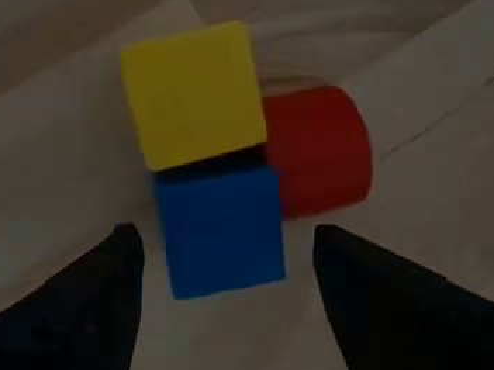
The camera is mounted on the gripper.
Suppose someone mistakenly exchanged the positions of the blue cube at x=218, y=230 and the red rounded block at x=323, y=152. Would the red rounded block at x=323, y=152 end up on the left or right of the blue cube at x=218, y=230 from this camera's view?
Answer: left
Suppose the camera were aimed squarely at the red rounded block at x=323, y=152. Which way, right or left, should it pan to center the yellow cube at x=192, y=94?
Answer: left
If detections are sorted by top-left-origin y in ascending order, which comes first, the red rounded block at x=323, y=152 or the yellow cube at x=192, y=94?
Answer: the yellow cube
